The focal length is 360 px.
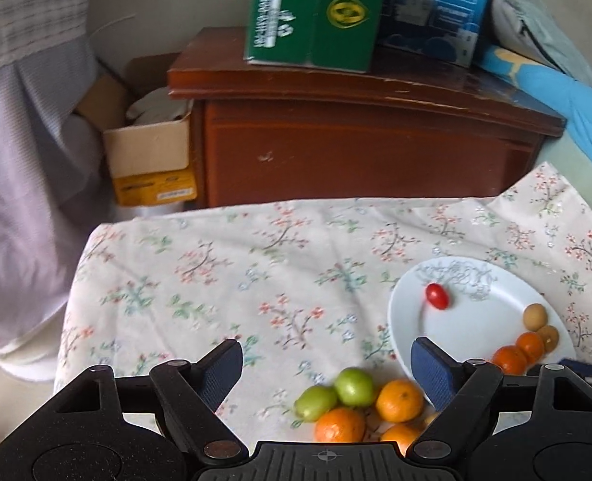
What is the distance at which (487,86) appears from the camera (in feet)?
1.329

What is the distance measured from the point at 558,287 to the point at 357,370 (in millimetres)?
305

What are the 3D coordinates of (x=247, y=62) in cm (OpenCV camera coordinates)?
(-4.8, -16.8, 30.8)

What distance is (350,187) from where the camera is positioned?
420mm

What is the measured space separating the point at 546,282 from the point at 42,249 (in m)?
0.669

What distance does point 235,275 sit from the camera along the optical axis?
0.338 meters

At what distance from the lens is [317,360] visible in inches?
10.80

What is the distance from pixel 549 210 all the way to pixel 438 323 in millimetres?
275

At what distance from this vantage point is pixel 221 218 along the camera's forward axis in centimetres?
39.0

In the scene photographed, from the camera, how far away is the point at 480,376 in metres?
0.087

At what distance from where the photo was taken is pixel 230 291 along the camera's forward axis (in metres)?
0.322

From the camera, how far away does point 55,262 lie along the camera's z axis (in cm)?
43.8

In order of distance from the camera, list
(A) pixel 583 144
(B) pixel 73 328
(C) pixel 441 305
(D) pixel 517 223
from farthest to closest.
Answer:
(D) pixel 517 223 → (A) pixel 583 144 → (C) pixel 441 305 → (B) pixel 73 328

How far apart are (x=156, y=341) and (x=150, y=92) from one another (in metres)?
0.588

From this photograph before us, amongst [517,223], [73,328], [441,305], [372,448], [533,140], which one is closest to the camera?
[372,448]

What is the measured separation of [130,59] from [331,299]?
642 mm

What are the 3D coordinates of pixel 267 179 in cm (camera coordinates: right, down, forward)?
(-3.2, -6.7, 39.1)

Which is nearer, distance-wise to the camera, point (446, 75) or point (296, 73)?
point (296, 73)

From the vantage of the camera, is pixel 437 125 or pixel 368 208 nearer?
pixel 437 125

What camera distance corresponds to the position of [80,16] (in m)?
0.386

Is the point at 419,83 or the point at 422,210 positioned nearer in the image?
the point at 419,83

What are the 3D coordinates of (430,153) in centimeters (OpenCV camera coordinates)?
(16.0, -10.6, 40.0)

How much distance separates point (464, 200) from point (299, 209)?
23.2cm
